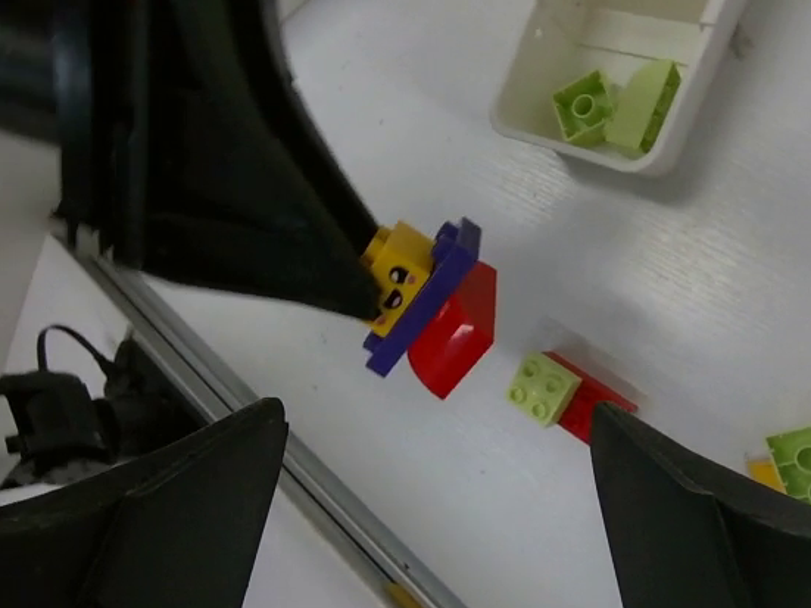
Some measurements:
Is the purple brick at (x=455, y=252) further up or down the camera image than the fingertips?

up

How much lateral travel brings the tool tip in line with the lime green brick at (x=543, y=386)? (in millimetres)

right: 53 mm

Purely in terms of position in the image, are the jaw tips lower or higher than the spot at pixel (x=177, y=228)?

lower

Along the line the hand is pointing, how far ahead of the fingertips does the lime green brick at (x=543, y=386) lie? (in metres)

0.107 m

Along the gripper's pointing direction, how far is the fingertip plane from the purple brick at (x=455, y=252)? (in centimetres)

7.0 cm

